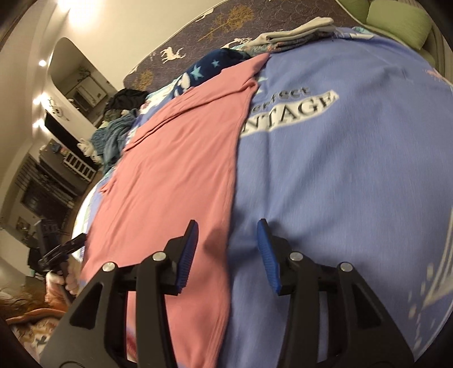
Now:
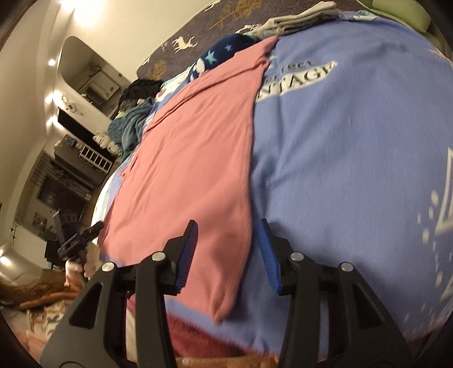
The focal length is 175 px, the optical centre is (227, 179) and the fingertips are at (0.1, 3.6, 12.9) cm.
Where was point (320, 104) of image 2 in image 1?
[317, 152]
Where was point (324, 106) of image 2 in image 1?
[322, 157]
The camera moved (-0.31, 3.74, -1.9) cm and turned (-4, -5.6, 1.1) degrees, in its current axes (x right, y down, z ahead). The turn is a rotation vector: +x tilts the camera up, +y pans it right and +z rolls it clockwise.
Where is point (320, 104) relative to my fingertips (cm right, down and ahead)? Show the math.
Same point in image 1: (317, 152)
Lens distortion: too large to triangulate
Depth by eye ≈ 14.3 cm
Right of the camera ≈ 9.3 cm
Down from the camera ≈ -7.5 cm
From the fingertips = (right, down, depth) - fingertips = (9.3, -7.5, 14.3) - (0.1, 3.6, 12.9) = (9.2, -11.1, 1.4) cm
Between the fingers? no
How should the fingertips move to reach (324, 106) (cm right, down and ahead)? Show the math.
Same point in image 1: (322, 157)
Lens distortion: too large to triangulate
Depth by eye ≈ 13.9 cm
Right of the camera ≈ 9.4 cm
Down from the camera ≈ -7.0 cm
From the fingertips = (right, down, depth) - fingertips = (9.4, -7.0, 13.9) - (0.1, 3.6, 12.9) = (9.3, -10.6, 1.0) cm
Between the fingers? no
